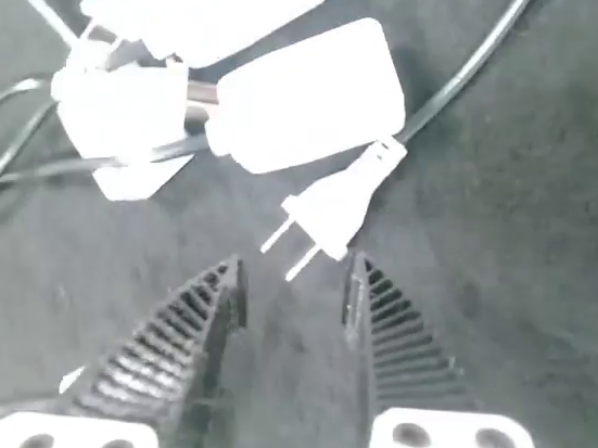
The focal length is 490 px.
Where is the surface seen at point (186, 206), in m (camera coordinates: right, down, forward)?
(-0.041, -0.006, 0.178)

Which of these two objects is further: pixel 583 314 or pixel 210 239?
pixel 210 239

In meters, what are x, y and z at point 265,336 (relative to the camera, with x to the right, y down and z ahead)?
(-0.012, 0.039, 0.173)

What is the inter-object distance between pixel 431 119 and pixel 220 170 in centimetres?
7.2

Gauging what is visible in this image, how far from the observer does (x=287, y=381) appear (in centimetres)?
17.2

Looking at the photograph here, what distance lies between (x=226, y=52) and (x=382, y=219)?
74 mm

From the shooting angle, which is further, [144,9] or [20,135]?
[20,135]

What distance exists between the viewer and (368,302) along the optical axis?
0.357 ft

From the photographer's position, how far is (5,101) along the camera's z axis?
204 millimetres

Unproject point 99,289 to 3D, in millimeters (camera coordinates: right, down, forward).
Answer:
(-80, 26, 197)

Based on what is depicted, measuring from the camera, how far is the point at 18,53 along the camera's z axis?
0.198 meters

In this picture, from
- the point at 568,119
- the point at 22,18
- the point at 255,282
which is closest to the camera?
the point at 568,119

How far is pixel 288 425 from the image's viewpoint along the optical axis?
17.3 centimetres

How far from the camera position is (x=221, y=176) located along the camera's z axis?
0.171m

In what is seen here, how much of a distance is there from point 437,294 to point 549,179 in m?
0.044

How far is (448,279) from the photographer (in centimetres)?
14.8

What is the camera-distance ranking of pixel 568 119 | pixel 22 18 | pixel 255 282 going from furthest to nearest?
pixel 22 18
pixel 255 282
pixel 568 119

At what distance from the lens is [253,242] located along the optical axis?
6.69 inches

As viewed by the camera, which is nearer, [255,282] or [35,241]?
[255,282]

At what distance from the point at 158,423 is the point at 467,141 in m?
0.109

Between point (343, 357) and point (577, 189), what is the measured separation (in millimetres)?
85

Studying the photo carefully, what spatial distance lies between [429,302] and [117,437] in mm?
102

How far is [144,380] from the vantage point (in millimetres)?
88
